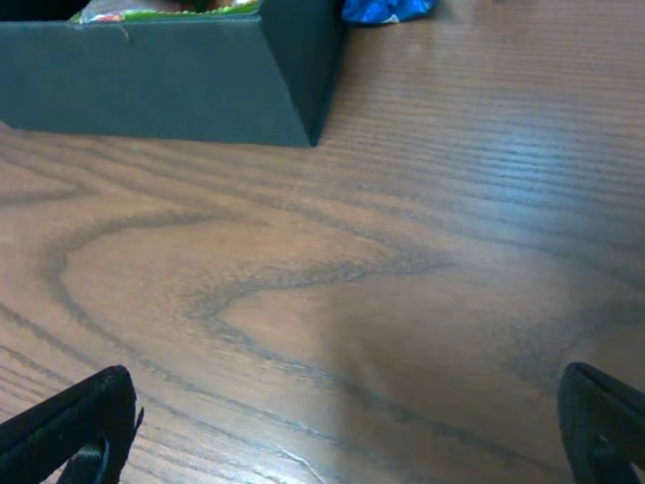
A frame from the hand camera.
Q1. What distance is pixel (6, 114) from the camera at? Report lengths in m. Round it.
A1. 0.27 m.

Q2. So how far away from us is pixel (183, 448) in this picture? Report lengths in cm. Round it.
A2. 18 cm.

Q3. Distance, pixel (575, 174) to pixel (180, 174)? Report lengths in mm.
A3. 195 mm.

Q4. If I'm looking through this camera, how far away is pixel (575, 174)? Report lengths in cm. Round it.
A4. 19 cm.

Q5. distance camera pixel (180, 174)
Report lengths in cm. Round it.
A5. 24 cm.

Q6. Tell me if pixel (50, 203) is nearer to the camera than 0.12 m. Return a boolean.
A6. False

